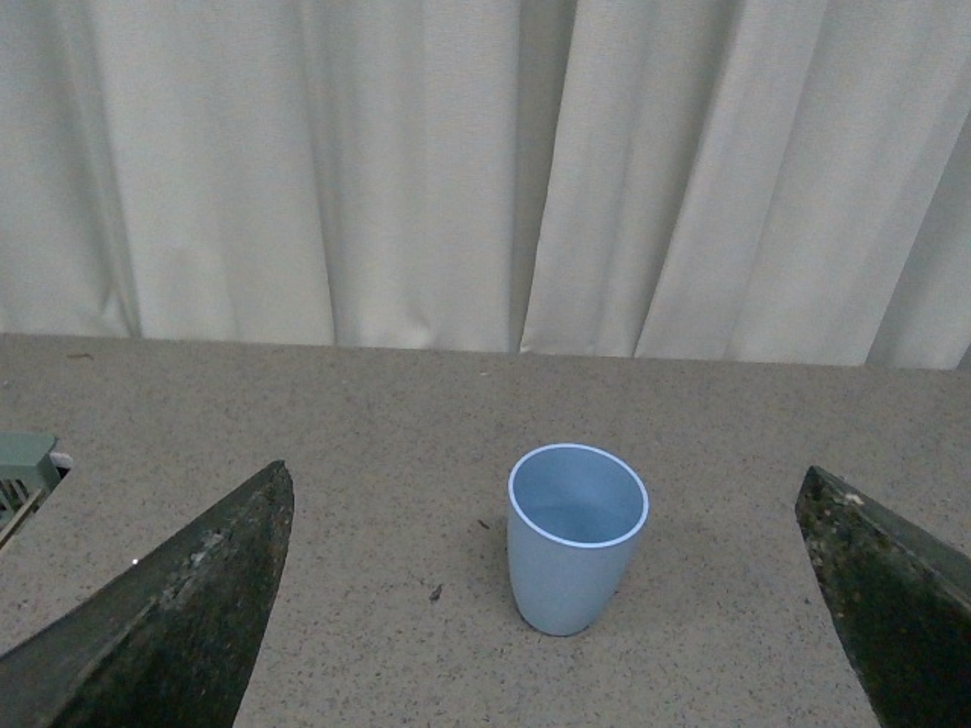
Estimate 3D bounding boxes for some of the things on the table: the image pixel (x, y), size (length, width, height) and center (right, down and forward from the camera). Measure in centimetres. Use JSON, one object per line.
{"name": "light blue cup", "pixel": [578, 513], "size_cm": [7.7, 7.7, 10.5], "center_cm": [5.0, 11.7, 37.1]}

